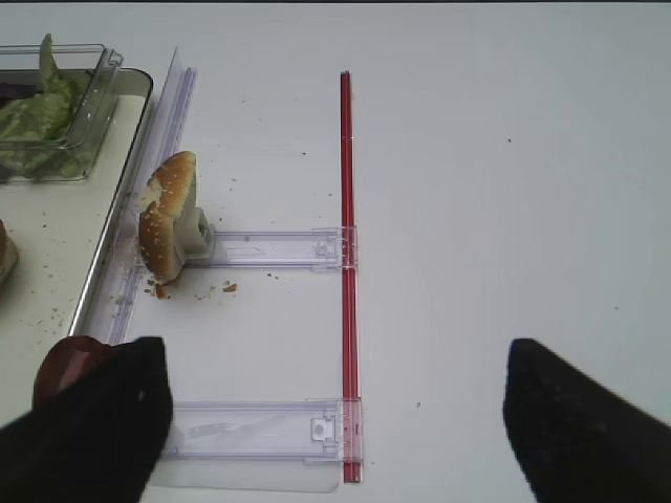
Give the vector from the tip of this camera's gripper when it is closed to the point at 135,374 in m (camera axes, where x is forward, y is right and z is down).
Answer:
(-0.018, -0.040, -0.006)

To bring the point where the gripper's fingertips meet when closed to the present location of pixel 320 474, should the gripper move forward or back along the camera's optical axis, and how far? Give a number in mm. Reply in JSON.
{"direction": "forward", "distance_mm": 192}

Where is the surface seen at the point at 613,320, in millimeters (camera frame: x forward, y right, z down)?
(373, 199, 61)

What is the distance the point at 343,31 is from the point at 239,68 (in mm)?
131

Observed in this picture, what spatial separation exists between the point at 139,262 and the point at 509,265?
11.34 inches

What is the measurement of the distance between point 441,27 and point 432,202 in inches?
10.56

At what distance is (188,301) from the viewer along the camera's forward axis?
38.1cm

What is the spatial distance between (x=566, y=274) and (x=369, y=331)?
0.16 meters

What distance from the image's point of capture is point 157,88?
52.8 cm

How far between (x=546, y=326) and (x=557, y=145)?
195mm

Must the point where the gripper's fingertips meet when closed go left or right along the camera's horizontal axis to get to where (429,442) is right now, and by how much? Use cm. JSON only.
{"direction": "right", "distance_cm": 5.7}

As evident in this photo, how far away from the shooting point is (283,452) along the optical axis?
31.8 centimetres

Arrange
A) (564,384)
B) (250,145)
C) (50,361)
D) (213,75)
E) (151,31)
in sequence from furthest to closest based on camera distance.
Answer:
(151,31), (213,75), (250,145), (50,361), (564,384)

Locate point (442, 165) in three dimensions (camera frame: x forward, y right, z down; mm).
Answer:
(466, 95, -64)

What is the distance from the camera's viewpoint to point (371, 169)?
462 mm

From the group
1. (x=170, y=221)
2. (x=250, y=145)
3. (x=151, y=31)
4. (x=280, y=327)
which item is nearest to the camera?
(x=170, y=221)

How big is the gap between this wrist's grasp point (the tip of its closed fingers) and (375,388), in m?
0.23

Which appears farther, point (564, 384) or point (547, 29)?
point (547, 29)

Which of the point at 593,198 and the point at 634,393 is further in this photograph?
the point at 593,198

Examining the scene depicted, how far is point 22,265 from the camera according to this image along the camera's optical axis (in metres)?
0.40

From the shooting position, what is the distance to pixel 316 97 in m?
0.52

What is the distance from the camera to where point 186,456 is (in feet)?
1.04

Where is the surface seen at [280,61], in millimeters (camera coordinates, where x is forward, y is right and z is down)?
(559, -63, -190)

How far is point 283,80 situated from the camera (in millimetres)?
539

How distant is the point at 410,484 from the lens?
0.31m

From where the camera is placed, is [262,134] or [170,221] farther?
[262,134]

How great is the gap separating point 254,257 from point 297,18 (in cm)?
34.2
